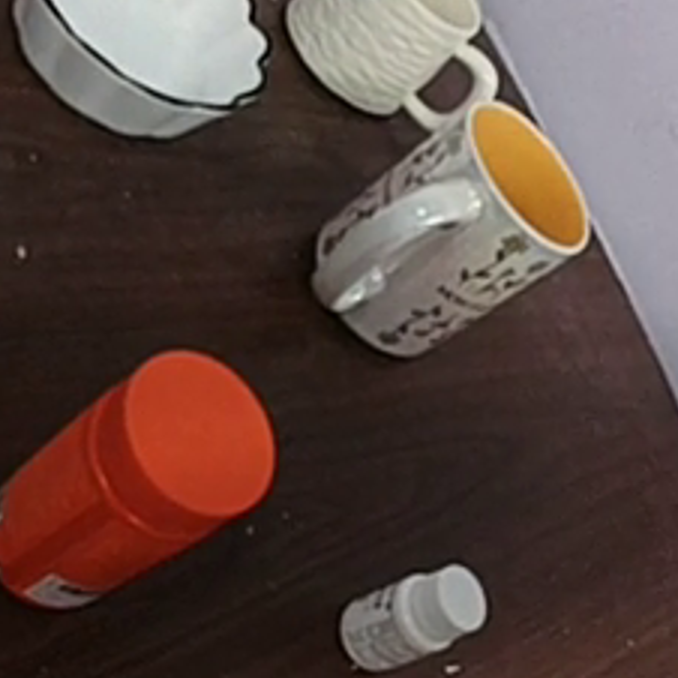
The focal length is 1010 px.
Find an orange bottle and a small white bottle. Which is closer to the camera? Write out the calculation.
Orange bottle: pixel (163, 463), depth ≈ 27.5 cm
Small white bottle: pixel (415, 616), depth ≈ 40.1 cm
Comparison: 27.5 < 40.1
Closer: orange bottle
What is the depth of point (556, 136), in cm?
86.2
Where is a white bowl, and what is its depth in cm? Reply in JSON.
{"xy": [142, 37], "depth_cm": 50.8}
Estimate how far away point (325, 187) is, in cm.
56.6
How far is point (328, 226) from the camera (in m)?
0.53
